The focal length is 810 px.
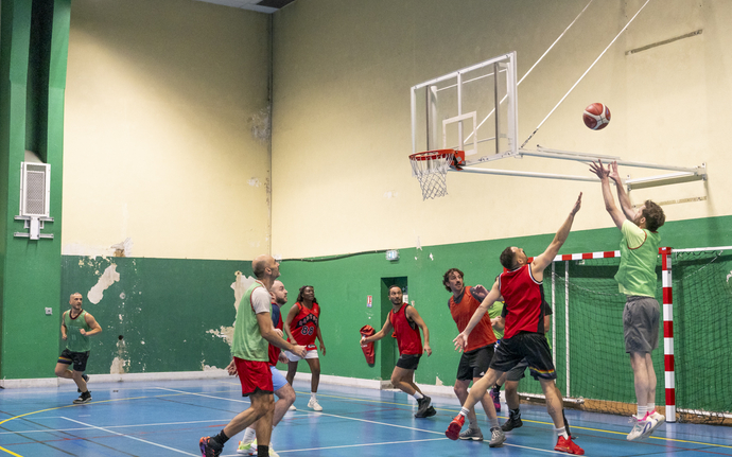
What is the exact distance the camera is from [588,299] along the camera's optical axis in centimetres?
1394

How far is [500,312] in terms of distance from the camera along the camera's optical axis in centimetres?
1343

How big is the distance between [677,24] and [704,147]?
6.82 ft

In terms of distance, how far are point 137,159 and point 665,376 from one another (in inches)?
584

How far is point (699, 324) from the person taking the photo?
40.1ft

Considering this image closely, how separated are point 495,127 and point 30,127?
1327cm

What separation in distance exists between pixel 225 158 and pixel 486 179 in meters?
9.17

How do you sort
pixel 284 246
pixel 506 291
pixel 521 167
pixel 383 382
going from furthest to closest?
1. pixel 284 246
2. pixel 383 382
3. pixel 521 167
4. pixel 506 291

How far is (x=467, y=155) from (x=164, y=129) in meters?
12.4

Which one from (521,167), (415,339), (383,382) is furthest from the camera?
(383,382)

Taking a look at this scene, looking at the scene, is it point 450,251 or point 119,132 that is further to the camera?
point 119,132

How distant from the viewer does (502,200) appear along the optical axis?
631 inches

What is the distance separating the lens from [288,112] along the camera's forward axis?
22.9 meters

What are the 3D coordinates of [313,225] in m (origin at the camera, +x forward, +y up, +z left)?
(21.67, 0.08, 1.41)

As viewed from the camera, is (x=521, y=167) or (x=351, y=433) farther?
(x=521, y=167)

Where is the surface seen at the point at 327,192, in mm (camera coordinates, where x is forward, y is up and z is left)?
(21146, 941, 1011)

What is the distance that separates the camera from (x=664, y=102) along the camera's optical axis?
13.1m

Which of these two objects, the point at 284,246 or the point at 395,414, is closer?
the point at 395,414

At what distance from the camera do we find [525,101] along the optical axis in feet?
51.6

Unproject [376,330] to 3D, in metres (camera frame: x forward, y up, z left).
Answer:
(19.03, -2.40, -0.24)

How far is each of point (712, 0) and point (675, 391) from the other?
602cm

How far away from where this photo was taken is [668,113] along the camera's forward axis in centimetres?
1301

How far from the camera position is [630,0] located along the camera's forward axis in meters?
13.7
